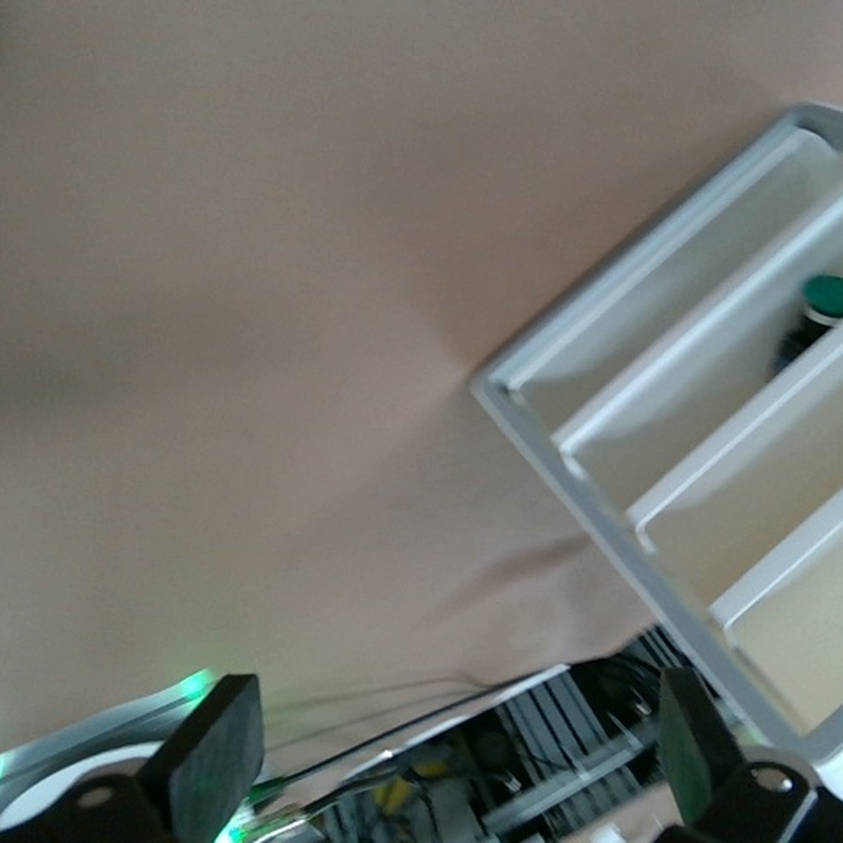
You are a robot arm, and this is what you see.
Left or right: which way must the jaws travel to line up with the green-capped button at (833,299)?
right
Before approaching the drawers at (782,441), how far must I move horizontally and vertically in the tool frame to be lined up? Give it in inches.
right by 5.9in, then up by 1.6in
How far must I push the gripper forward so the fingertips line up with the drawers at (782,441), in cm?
18.3cm
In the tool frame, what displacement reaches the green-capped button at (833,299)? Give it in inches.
right by 7.9in, then up by 4.6in, then forward by 9.5in
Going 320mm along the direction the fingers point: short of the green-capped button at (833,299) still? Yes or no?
no
